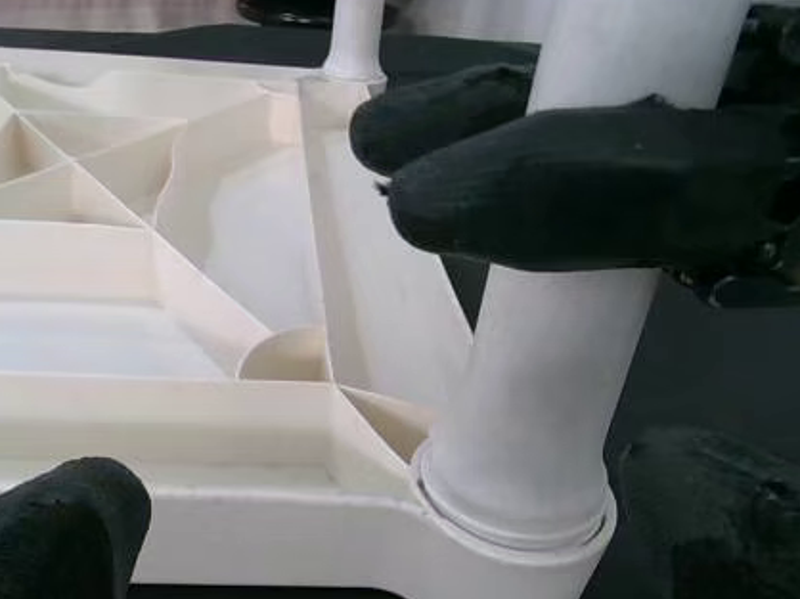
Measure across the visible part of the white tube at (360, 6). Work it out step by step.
True span ≈ 3.6 cm
Opposite edges: (336, 5), (384, 8)
Span in the image = √((384 − 336)² + (8 − 5)²) = 48 px
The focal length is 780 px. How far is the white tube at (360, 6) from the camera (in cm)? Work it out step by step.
Depth = focal length × true span / span in the image = 780 × 3.6 / 48 = 58.5 cm
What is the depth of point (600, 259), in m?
0.13
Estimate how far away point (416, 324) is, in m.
0.29
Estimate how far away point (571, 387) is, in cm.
17.1
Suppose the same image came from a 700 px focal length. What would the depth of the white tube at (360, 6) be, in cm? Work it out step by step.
Depth = focal length × true span / span in the image = 700 × 3.6 / 48 = 52.5 cm
